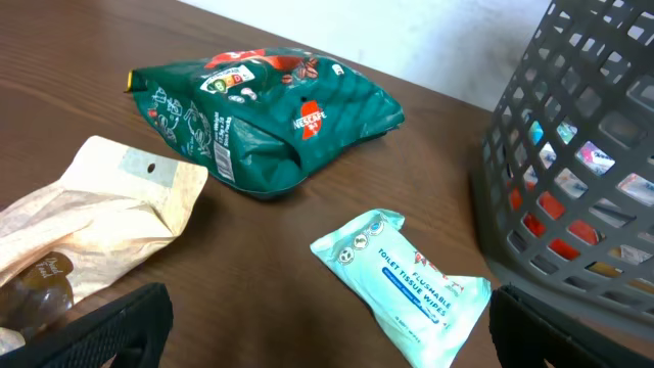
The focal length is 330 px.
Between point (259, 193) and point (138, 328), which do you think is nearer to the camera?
point (138, 328)

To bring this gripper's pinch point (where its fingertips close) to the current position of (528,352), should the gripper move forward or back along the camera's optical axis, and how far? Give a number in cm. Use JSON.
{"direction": "back", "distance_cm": 1.7}

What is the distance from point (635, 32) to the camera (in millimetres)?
206

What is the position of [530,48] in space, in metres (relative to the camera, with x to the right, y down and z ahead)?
(0.205, -0.138, 0.334)

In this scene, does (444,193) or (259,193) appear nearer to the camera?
(259,193)

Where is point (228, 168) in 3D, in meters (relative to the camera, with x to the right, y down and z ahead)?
(-0.082, -0.014, 0.270)

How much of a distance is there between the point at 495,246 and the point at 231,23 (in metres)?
0.55

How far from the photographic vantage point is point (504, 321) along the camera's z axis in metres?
0.09

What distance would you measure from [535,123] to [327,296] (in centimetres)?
22.5

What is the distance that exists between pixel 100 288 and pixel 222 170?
0.391ft

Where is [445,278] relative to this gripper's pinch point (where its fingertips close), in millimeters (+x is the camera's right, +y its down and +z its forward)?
(78, 29, 126)

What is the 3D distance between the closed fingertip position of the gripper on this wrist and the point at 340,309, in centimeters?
16.3

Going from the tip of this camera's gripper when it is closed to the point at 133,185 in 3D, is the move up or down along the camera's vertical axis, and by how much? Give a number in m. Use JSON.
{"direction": "up", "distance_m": 0.033}

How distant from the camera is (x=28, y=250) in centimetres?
16.8

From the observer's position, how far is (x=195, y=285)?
9.15 inches

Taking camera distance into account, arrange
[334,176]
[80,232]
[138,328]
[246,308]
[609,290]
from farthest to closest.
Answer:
[334,176], [609,290], [246,308], [80,232], [138,328]

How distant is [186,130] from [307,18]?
373 millimetres

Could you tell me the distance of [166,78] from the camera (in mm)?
286

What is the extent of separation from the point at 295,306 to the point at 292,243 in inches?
2.16

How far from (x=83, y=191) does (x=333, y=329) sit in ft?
0.71

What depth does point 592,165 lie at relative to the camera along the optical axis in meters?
0.21

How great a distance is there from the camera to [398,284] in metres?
0.23

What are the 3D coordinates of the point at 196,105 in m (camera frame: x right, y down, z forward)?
(-0.108, -0.064, 0.268)

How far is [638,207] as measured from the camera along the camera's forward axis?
197 mm

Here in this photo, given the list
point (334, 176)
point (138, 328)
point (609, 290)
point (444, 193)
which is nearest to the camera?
point (138, 328)

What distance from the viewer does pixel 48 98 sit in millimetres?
328

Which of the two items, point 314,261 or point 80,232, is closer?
point 80,232
